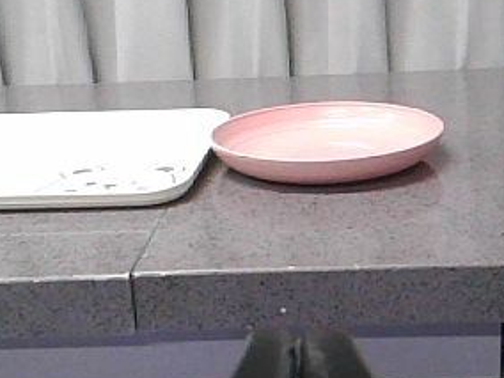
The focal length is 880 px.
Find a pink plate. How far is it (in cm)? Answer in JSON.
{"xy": [313, 141], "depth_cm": 78.8}
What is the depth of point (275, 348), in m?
0.110
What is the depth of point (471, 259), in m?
0.533
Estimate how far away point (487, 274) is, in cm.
52.7
